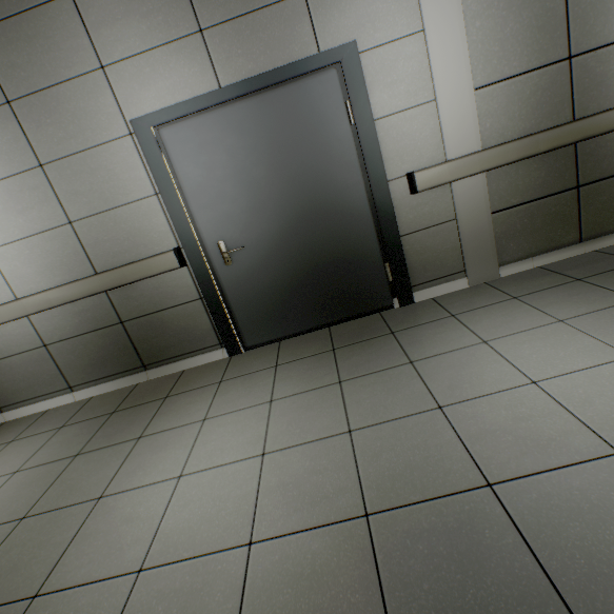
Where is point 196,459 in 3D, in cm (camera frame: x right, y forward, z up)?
(-66, 204, -91)

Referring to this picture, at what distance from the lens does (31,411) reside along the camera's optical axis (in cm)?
352

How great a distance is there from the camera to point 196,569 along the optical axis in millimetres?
1407

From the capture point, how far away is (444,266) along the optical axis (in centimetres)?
310

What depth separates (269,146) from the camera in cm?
273

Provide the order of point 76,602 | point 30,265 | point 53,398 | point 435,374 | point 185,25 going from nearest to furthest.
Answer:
1. point 76,602
2. point 435,374
3. point 185,25
4. point 30,265
5. point 53,398

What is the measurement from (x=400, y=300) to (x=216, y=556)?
2.41 meters

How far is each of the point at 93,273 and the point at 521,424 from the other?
341 cm

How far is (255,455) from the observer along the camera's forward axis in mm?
1921

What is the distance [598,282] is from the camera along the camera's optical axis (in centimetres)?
250

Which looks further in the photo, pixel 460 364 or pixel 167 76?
pixel 167 76

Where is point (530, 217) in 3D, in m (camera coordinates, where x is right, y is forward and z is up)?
(1.98, 2.96, 0.80)

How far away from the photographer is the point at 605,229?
3.01 metres

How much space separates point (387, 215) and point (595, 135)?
177 centimetres

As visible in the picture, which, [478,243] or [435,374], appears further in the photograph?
[478,243]

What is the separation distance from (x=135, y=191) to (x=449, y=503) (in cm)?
307

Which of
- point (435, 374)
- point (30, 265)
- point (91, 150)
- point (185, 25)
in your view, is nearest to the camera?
point (435, 374)

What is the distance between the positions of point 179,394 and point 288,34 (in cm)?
300

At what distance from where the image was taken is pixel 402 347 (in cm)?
251

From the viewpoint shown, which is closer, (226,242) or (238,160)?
(238,160)

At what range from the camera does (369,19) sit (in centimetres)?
246

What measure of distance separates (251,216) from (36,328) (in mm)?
2353

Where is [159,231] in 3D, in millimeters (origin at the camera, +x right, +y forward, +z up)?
(-1299, 2958, 673)
